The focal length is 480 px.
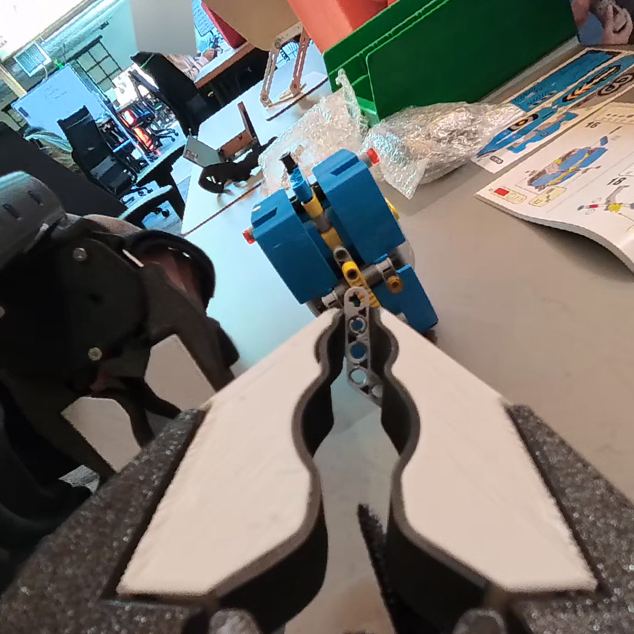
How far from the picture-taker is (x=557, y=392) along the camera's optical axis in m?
0.213

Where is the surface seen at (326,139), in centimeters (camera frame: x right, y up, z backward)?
(1.7, 20.4, -59.3)

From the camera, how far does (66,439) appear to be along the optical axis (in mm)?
232

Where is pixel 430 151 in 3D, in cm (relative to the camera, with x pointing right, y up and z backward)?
(10.0, 13.8, -41.8)

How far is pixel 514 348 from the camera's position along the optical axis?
9.79 inches

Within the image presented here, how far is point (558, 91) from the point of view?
452 millimetres

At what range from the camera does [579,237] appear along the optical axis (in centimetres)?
28.6

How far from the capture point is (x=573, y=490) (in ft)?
0.233

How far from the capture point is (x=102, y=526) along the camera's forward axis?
0.072 metres

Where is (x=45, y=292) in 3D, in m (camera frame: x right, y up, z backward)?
(-0.116, 0.008, -0.225)

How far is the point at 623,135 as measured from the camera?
1.077ft

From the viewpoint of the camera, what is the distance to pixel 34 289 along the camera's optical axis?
0.225 metres
